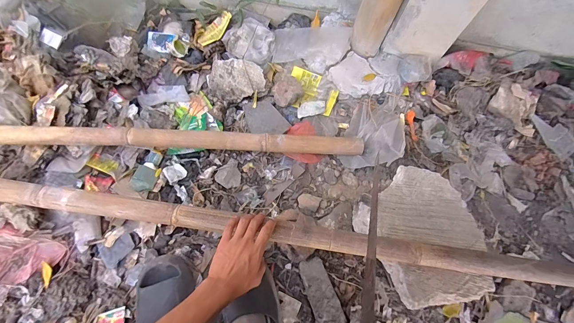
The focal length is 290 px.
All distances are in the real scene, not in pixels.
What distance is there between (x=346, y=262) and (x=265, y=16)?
737 mm

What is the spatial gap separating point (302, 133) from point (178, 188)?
347 mm

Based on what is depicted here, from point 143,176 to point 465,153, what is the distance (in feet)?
2.74

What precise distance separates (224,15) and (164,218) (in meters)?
0.64

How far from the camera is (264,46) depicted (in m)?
0.87

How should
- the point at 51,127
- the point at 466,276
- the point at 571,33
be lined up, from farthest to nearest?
the point at 571,33, the point at 51,127, the point at 466,276

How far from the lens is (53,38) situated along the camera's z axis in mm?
824

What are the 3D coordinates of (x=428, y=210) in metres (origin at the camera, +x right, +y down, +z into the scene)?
(0.330, 0.113, 0.679)

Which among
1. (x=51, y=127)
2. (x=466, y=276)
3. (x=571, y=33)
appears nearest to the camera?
(x=466, y=276)

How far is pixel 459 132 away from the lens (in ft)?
2.64

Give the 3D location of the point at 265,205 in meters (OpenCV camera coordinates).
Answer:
(-0.054, 0.111, 0.734)

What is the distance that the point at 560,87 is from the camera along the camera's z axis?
0.82 metres

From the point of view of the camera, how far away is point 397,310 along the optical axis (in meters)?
0.64

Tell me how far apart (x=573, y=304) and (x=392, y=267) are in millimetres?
448

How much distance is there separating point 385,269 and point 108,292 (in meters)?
0.62

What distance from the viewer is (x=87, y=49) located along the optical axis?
0.78 m

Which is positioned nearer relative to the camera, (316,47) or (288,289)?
(288,289)

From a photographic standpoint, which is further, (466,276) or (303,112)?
(303,112)

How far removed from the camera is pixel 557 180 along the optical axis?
77.7 cm

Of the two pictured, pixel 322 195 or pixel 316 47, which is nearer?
pixel 322 195

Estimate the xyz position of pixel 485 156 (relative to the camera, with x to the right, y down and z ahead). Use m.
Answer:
(0.531, -0.012, 0.783)

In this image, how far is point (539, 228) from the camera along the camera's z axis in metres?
0.73

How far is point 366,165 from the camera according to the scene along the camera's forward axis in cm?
75.5
